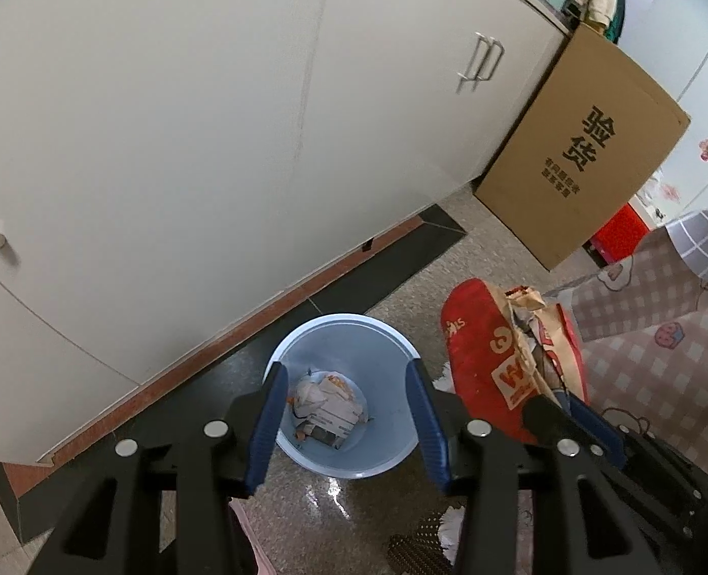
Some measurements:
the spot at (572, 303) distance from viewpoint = 13 inches
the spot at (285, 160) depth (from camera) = 14 inches
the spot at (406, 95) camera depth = 16 inches
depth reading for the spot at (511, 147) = 36 inches
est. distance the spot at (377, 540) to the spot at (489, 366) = 25 inches
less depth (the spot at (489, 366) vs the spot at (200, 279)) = the spot at (489, 366)
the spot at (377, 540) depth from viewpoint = 21 inches
